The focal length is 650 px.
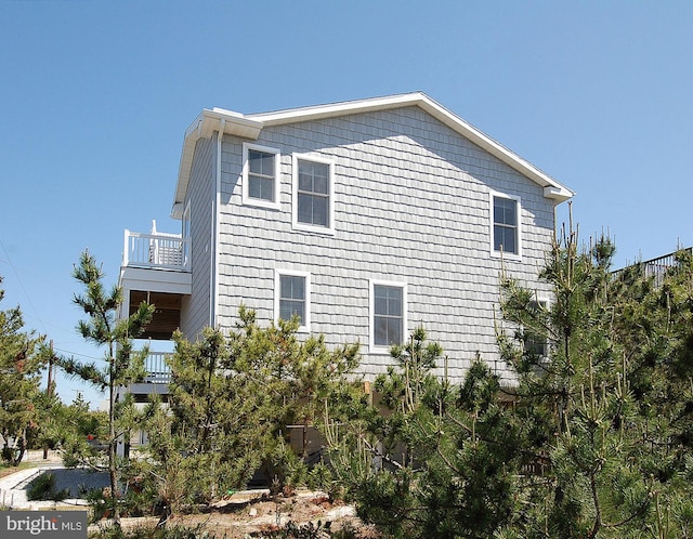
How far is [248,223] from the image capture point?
1172 centimetres

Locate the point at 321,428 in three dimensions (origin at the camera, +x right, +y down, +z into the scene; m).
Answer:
(-0.30, 1.86, 7.63)

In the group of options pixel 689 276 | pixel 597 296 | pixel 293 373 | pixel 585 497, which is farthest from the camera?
pixel 293 373

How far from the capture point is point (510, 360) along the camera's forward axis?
4973mm

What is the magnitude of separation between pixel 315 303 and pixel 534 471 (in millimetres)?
7165

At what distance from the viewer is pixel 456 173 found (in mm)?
14094

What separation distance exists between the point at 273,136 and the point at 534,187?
6.29 m

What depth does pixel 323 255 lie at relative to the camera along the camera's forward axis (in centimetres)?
1233

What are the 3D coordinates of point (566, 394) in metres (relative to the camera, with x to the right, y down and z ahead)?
(1.51, 0.85, 4.45)

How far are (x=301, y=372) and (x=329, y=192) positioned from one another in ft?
13.8

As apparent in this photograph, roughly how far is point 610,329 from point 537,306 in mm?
627

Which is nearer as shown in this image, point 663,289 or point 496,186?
point 663,289

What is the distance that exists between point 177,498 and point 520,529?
3.39 meters

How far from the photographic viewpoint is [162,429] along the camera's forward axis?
20.2 ft

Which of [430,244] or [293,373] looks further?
[430,244]

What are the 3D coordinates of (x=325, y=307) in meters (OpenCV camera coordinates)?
(-0.39, 0.72, 12.12)

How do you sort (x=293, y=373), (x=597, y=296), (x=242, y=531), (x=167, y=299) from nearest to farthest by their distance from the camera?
(x=597, y=296) < (x=242, y=531) < (x=293, y=373) < (x=167, y=299)

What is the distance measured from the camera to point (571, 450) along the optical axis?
360 cm

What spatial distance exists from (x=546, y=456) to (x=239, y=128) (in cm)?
865

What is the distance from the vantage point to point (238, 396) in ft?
25.6

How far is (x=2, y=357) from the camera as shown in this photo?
12641mm

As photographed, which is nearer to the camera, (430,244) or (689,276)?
(689,276)

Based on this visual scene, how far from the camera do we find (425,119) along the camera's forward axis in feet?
46.0
